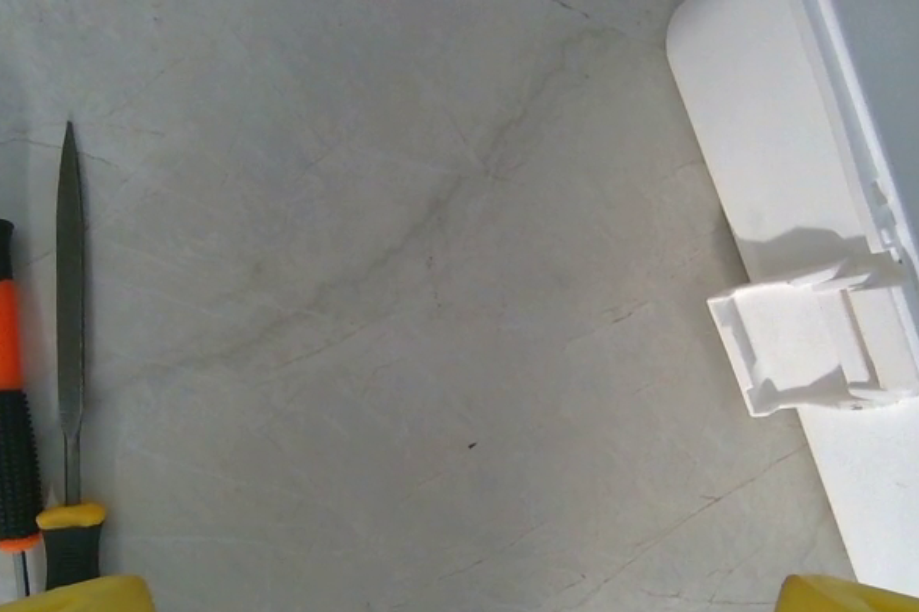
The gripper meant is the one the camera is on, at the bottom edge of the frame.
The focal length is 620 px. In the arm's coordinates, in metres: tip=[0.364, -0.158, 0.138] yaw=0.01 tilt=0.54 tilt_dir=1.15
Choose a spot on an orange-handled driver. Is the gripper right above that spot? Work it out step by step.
Orange-handled driver: pixel (10, 473)
Going straight down, the gripper lands at: (377, 493)
Gap right in the image ≈ -0.106 m
Gap up in the image ≈ 0.012 m
Image right, in the arm's axes = (cos(yaw), sin(yaw)) = (cos(0.01), sin(0.01)) = (1.000, 0.010)
Image up, in the arm's axes = (-sin(yaw), cos(yaw)) = (-0.010, 1.000)
Move = gap right × image right + gap up × image up = -0.106 × (1.000, 0.010) + 0.012 × (-0.010, 1.000) = (-0.106, 0.011) m
Target = tip + move = (0.364, -0.158) + (-0.106, 0.011) = (0.258, -0.147) m
Distance to move = √((-0.106)² + 0.011²) = 0.107 m
Lined up (within 0.02 m)? 0.107 ≥ 0.02, so no
